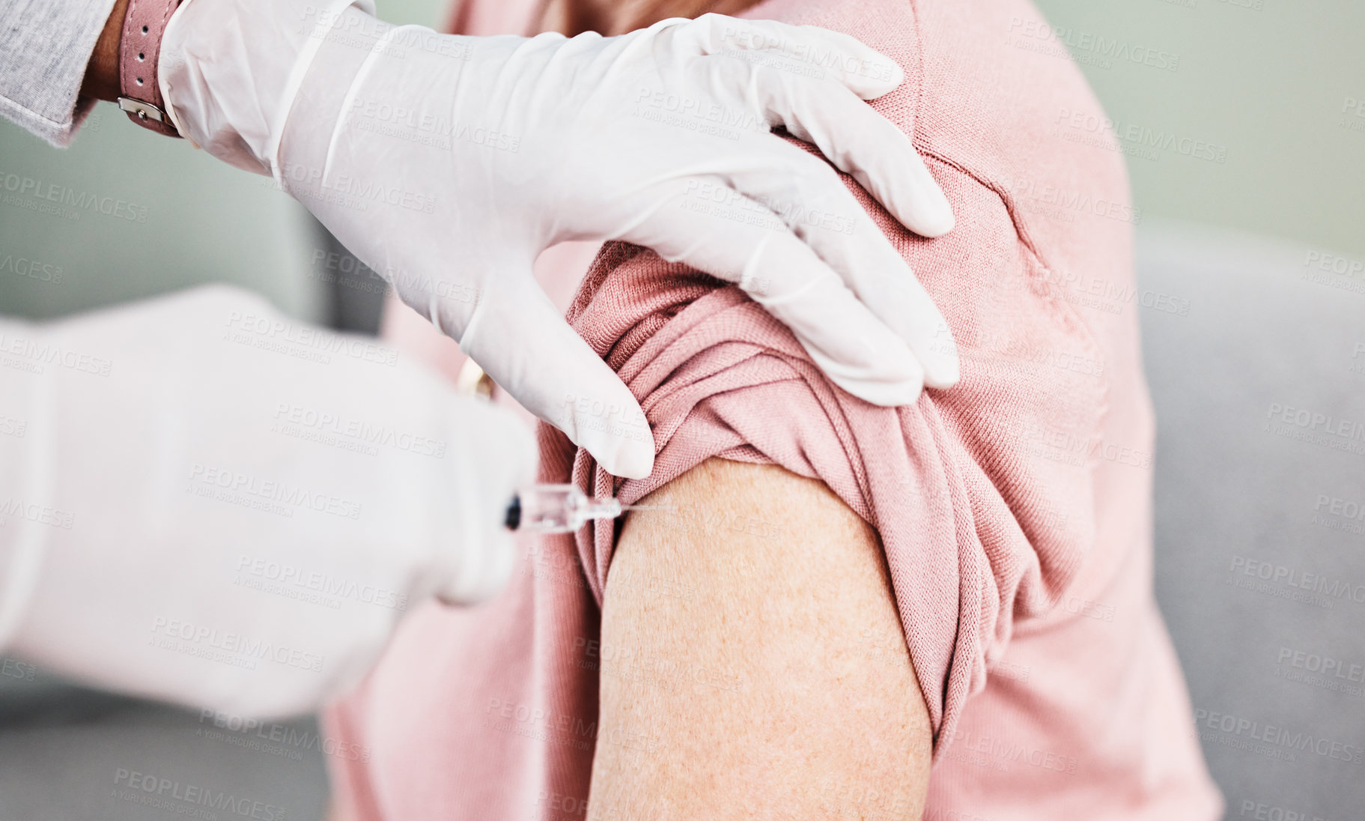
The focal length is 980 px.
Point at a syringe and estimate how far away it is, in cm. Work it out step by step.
Position in the image: (562, 509)
Edge pixels: (507, 511), (672, 506)
Span in pixels = sqrt((672 - 507)**2 + (511 - 506)**2) = 165 px
Actual span ~ 5.0 cm
Depth = focal length * actual span / span in pixels = 980 * 5.0 / 165 = 29.7 cm
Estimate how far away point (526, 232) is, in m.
0.328
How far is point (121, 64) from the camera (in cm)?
33.9
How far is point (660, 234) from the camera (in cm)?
29.8
